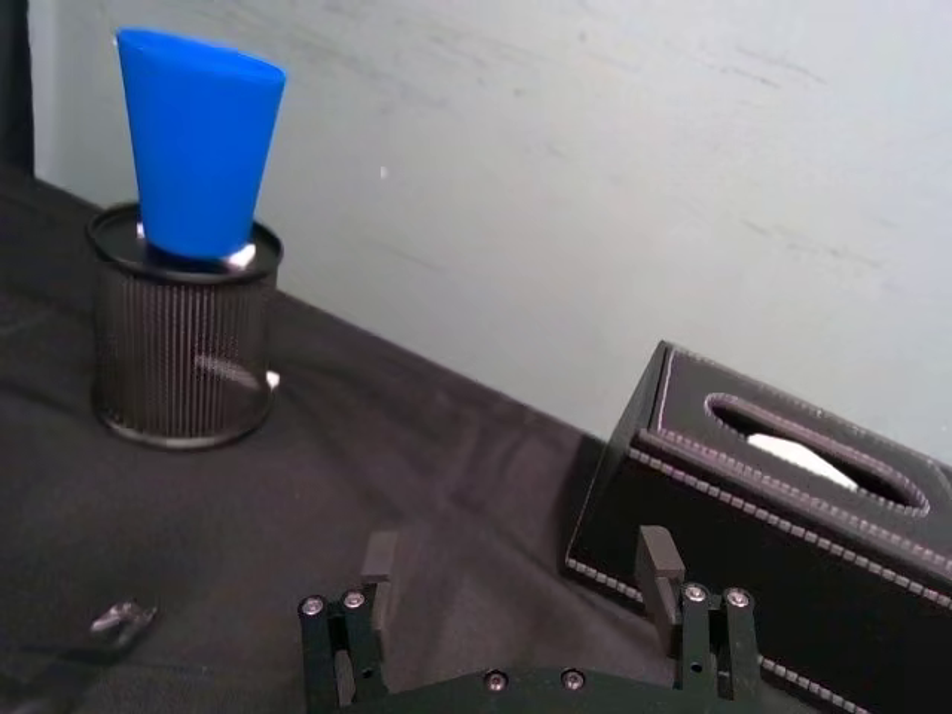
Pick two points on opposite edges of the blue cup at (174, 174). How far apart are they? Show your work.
Actual span ≈ 9.1 cm
Edge pixels: (158, 246), (204, 43)
Apparent span = √((204 − 158)² + (246 − 43)²) = 208 px
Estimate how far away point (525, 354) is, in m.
0.753
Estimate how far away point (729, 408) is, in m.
0.312
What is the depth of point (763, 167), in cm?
58.9
